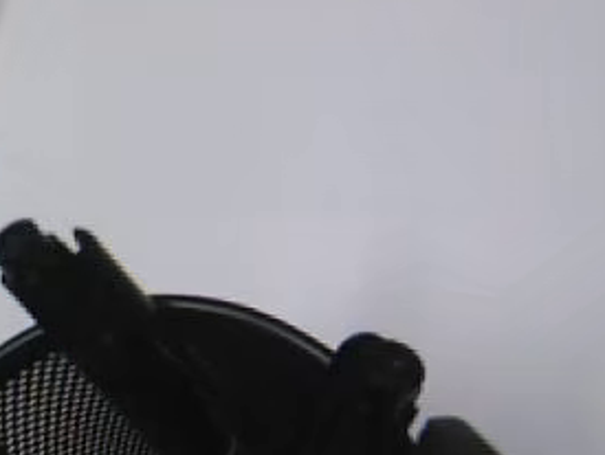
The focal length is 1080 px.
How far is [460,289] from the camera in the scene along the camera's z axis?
9.26 inches

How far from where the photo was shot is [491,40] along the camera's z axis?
25.5cm

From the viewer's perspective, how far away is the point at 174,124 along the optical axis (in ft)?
0.869

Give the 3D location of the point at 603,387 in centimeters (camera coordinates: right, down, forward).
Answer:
(6.1, 3.3, 22.3)

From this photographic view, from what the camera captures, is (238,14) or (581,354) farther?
(238,14)

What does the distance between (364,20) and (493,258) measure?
0.068m

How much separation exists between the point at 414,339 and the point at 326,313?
2.1 centimetres

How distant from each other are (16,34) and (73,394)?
14.5 cm

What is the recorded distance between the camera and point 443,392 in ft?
0.749

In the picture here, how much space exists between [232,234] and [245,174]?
0.049 feet

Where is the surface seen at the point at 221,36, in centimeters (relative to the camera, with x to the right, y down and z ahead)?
(-2.0, -4.8, 27.2)

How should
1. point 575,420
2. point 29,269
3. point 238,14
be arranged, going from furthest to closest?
point 238,14 > point 575,420 > point 29,269

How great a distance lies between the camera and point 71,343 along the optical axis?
0.402ft

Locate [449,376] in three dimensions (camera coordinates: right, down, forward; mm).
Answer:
(31, 32, 229)

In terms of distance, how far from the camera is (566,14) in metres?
0.254

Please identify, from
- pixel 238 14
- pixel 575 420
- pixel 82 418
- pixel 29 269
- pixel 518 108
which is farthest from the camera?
pixel 238 14

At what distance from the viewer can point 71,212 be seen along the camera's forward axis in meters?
0.263

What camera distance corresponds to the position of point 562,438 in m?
0.221

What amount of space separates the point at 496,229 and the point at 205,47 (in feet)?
0.285

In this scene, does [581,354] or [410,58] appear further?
[410,58]

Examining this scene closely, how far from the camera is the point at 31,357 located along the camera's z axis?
162 mm

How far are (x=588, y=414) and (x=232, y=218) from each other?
90 mm

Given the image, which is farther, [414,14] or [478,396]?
[414,14]
